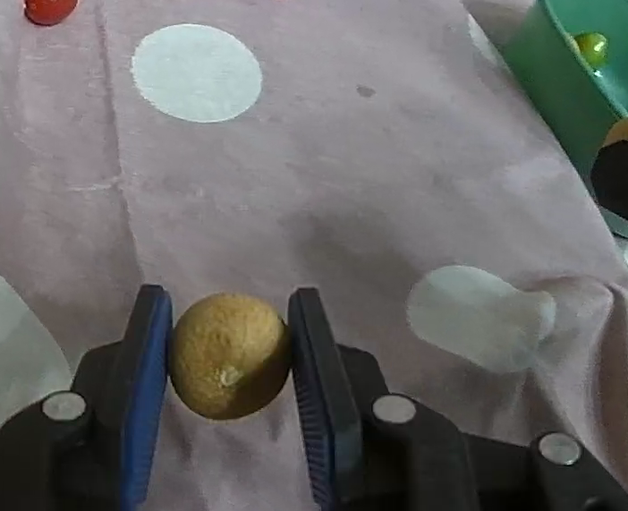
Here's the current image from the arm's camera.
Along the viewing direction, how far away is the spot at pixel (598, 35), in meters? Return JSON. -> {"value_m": 0.353}
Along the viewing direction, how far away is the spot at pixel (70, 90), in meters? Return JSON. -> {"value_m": 0.229}
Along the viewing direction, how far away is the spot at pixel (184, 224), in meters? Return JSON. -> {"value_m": 0.218}
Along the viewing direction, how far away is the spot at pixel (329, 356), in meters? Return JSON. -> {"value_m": 0.097}
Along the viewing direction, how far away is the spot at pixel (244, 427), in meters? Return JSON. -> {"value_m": 0.158}
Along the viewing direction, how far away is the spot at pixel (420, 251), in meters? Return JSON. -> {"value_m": 0.249}
